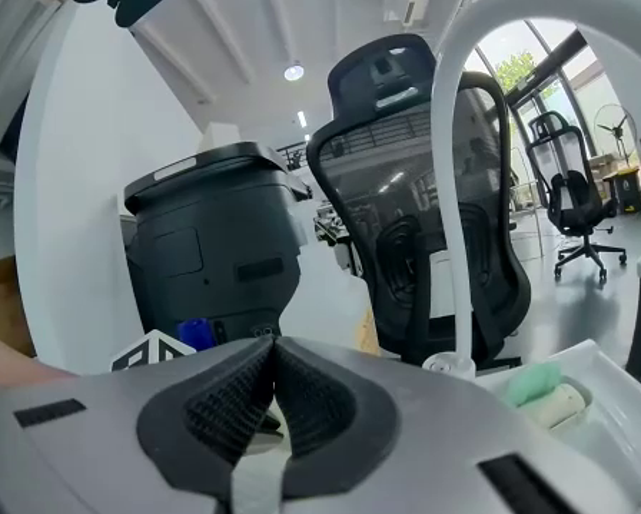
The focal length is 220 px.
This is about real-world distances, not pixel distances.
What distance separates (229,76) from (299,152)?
280.7 cm

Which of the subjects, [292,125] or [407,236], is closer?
[407,236]

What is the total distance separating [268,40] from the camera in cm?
346.4

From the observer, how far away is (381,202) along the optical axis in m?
0.558

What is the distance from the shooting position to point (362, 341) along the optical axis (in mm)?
195

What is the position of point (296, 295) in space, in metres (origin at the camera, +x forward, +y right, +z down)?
(0.201, -0.021, 0.036)

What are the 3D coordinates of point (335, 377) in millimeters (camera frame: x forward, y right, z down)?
(75, 6, 43)

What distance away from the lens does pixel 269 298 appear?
0.536 meters

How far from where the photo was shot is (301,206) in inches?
7.77

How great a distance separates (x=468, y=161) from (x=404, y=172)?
6.30 inches

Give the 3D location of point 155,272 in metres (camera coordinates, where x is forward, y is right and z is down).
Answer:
(0.512, -0.469, 0.059)

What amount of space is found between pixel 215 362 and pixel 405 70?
1.926 feet

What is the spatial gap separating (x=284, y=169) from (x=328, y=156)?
0.141 meters

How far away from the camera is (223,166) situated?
18.76 inches

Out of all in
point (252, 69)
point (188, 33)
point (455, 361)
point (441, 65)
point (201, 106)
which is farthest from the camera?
point (201, 106)

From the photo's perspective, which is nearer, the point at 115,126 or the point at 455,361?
the point at 455,361

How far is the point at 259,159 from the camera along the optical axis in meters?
0.508

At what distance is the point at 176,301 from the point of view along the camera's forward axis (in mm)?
519

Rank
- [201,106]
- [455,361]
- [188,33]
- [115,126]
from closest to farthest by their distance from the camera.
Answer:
[455,361]
[115,126]
[188,33]
[201,106]

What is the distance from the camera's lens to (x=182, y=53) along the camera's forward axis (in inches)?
115.39

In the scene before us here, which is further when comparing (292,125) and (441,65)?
(292,125)

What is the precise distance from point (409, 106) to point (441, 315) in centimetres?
48.8

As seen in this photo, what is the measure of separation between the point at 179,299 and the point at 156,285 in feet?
0.289
